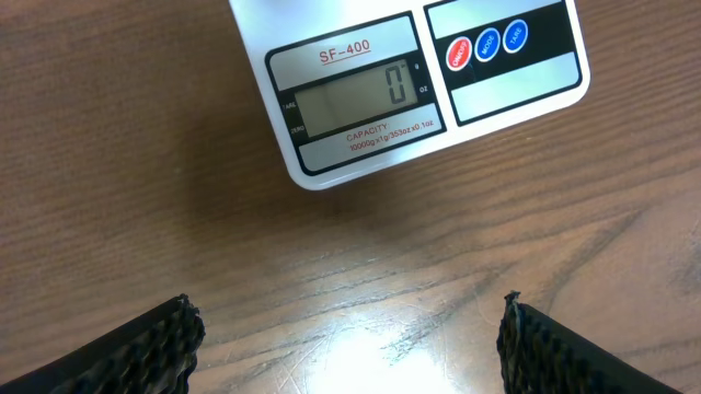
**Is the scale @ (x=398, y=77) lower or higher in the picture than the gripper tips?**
higher

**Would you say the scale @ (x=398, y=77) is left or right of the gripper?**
right

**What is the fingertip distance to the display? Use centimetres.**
10.1

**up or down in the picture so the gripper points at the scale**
up

